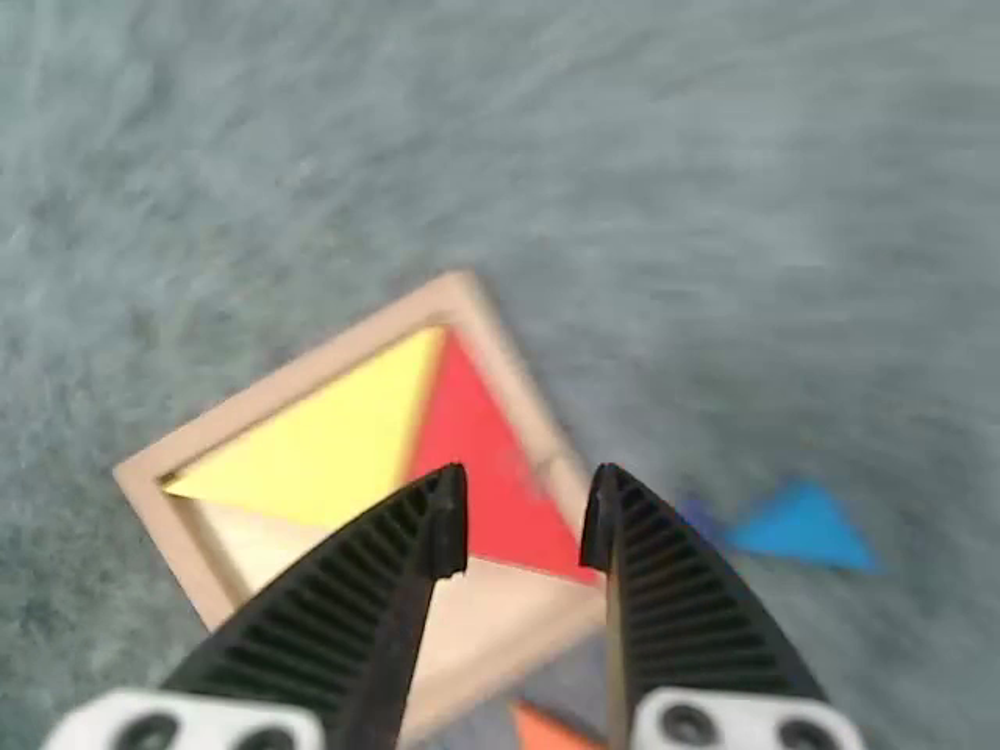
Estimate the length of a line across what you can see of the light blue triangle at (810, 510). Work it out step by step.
Actual size ≈ 2.5 cm
Edges: (803, 559), (815, 484)
Size in the image = √((815 - 803)² + (559 - 484)²) = 76 px
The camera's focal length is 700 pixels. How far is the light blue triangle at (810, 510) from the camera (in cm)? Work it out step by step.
Distance from the camera = focal length · actual size / size in the image = 700 · 2.5 / 76 = 23.0 cm
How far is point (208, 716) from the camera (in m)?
0.072
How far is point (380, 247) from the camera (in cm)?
23.0
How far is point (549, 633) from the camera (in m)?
0.226
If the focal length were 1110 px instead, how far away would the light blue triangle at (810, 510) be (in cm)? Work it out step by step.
Distance from the camera = focal length · actual size / size in the image = 1110 · 2.5 / 76 = 36.5 cm
